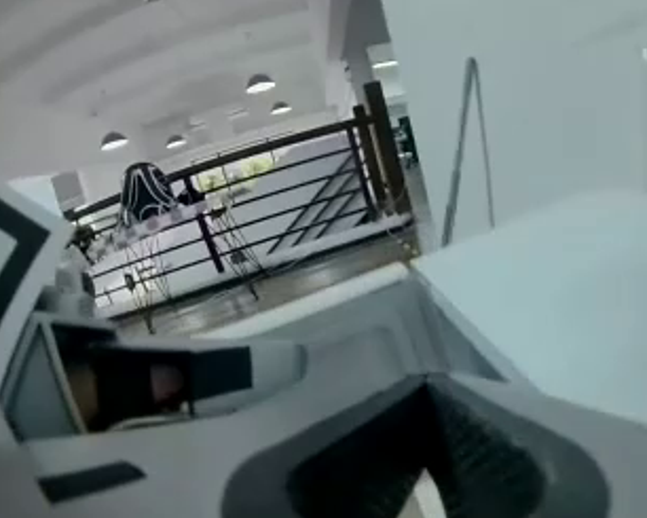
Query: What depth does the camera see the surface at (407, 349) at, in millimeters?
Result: It's roughly 299 mm from the lens.
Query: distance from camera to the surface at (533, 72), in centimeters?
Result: 43.2 cm, roughly.
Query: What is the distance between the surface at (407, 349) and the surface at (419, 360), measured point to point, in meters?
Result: Best guess: 0.020 m.
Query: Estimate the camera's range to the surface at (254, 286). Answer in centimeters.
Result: I'd say 251.1 cm.
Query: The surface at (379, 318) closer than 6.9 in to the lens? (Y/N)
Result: N
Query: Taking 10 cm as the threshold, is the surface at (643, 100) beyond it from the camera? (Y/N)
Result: Y
